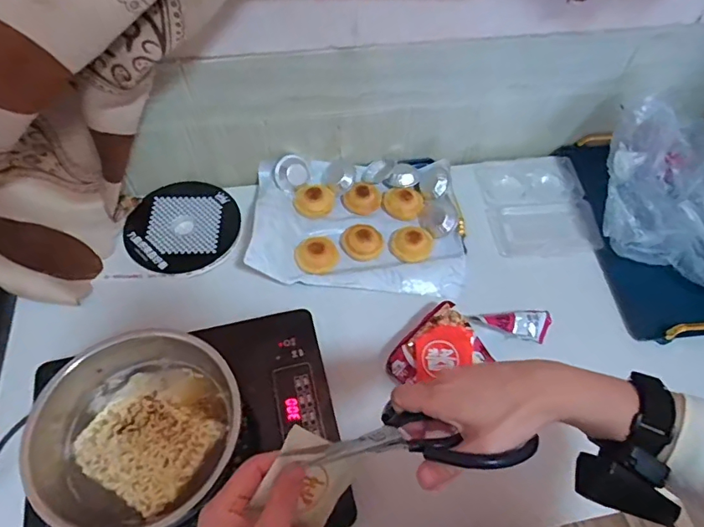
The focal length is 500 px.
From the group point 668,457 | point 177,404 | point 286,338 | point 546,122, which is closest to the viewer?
point 668,457

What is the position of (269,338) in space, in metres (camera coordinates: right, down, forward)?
(-0.106, 0.098, 0.659)

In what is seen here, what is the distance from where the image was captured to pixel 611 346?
2.507ft

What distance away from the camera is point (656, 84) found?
79.6 cm

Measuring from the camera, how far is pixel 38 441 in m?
0.523

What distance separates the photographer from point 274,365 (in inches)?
25.49

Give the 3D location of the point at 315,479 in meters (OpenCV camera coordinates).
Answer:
(-0.025, 0.154, 0.354)

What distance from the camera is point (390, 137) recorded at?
0.862 meters

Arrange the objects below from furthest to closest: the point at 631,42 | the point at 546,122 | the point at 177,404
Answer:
the point at 546,122 → the point at 631,42 → the point at 177,404

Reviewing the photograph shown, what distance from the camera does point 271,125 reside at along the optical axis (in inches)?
31.14

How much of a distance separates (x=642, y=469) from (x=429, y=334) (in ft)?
1.156

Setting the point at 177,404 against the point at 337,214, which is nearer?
the point at 177,404

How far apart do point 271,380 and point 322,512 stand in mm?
287

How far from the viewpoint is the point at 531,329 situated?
71.5 centimetres

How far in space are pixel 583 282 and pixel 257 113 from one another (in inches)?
22.85

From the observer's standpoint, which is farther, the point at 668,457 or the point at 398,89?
the point at 398,89

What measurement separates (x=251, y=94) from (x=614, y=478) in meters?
0.652

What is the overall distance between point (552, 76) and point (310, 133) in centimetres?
39.9

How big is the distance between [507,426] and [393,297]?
0.414m

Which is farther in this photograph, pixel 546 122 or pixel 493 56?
pixel 546 122

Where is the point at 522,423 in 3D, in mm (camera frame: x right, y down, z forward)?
(125, 117, 355)

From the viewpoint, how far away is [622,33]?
2.371 feet

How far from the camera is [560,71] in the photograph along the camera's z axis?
773mm
